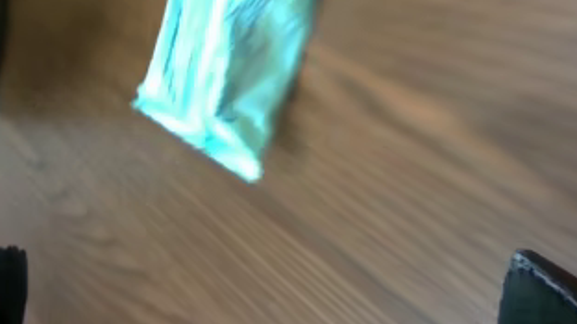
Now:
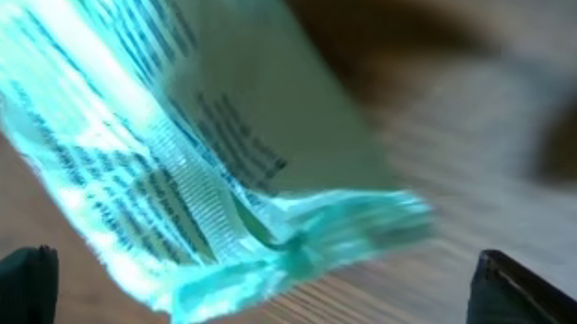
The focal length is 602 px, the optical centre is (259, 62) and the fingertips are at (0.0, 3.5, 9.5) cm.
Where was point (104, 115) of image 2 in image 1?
[192, 55]
